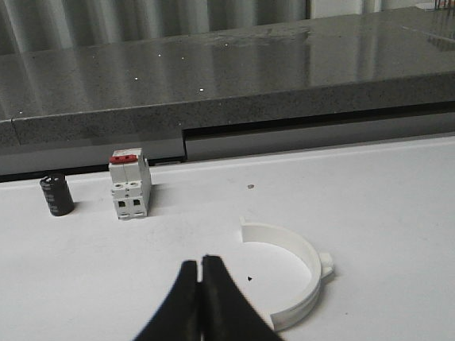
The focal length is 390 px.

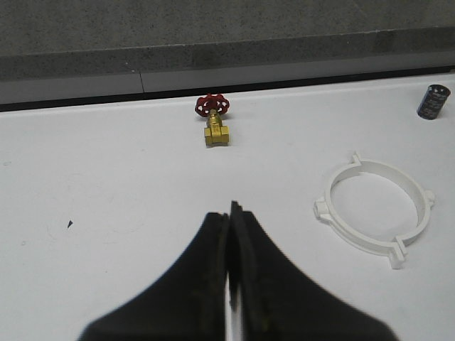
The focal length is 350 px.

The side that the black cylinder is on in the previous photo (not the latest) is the left.
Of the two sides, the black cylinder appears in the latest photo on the right.
